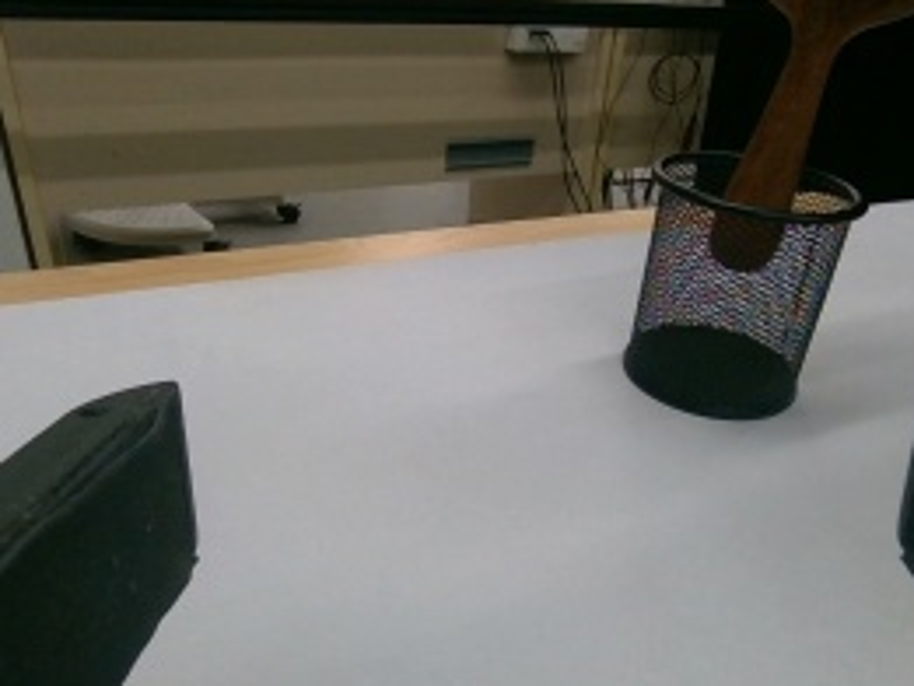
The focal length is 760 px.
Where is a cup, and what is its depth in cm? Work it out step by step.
Location: (726, 320)
Edges: (645, 268), (819, 306)
Size in pixels = sqrt((819 - 645)^2 + (306 - 268)^2) = 178 px
Real size: about 7.4 cm
Distance = focal length * real size / size in pixels = 760 * 7.4 / 178 = 31.6 cm
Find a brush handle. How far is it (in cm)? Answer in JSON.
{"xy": [768, 173], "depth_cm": 33.4}
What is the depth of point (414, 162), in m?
1.59
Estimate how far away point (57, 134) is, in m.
1.28
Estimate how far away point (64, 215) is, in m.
1.34
